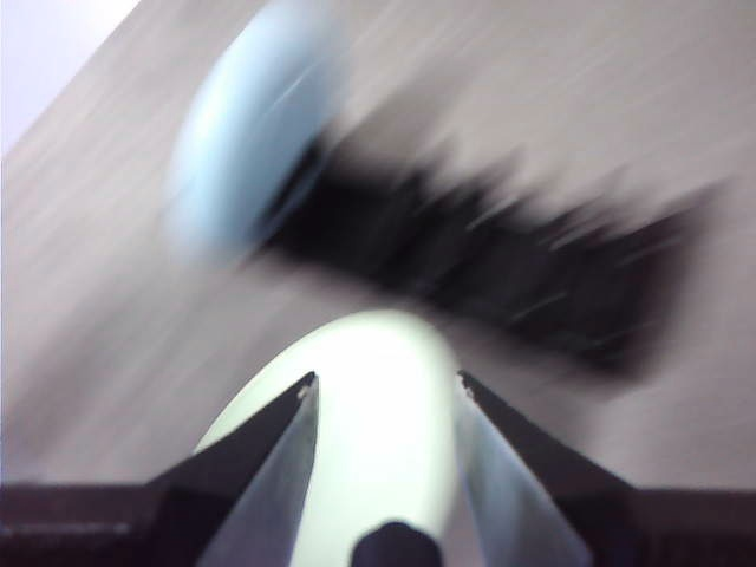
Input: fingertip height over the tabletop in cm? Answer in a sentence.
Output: The tips are 26.9cm up.
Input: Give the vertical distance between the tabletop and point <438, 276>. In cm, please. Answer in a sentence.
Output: It's 2.4cm up.
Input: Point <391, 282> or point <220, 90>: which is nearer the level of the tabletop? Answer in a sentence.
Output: Point <391, 282> is lower.
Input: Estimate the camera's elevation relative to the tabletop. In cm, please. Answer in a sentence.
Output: It's 39.4cm up.
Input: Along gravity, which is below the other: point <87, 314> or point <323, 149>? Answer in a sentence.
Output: Point <87, 314> is lower.
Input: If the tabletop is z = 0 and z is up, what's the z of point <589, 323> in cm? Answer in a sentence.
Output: Its height is 1.7cm.
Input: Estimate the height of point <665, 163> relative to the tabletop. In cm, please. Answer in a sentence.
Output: It's 0.0cm up.
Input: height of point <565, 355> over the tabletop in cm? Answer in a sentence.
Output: Its height is 2.1cm.
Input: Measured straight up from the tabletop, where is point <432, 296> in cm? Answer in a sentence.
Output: Its height is 2.1cm.
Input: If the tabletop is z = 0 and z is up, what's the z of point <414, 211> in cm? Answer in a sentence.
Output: Its height is 1.6cm.
